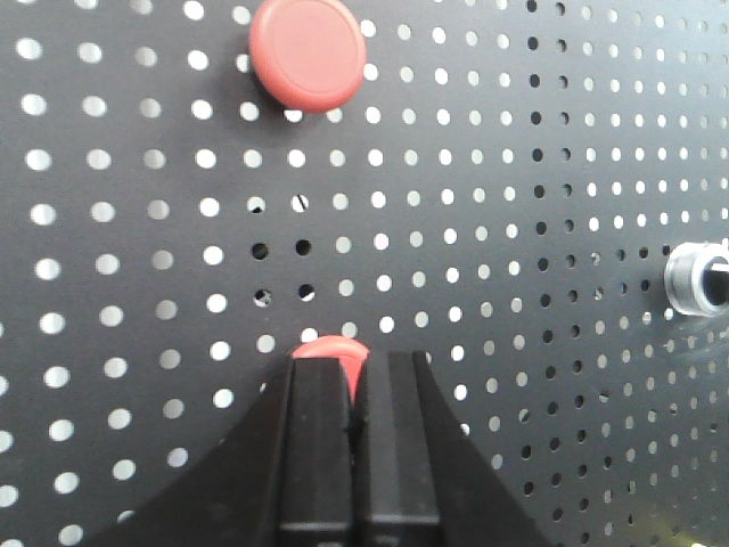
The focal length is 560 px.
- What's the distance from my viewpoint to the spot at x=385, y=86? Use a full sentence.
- The depth of the spot at x=385, y=86 is 0.206 m.
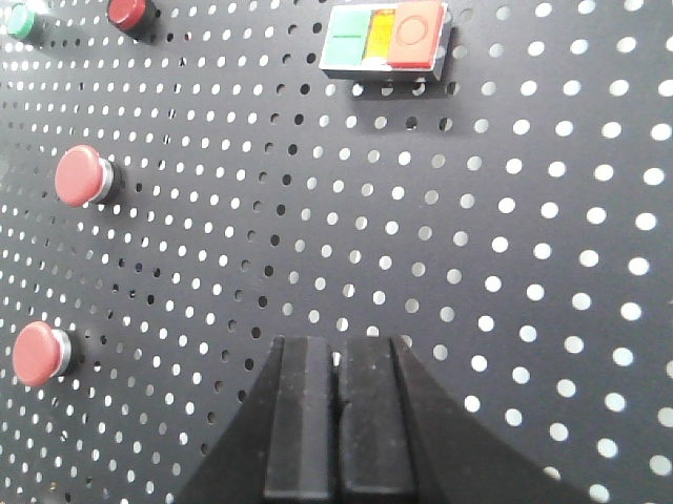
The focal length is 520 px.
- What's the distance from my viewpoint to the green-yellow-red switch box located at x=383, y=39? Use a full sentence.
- The depth of the green-yellow-red switch box located at x=383, y=39 is 0.235 m.
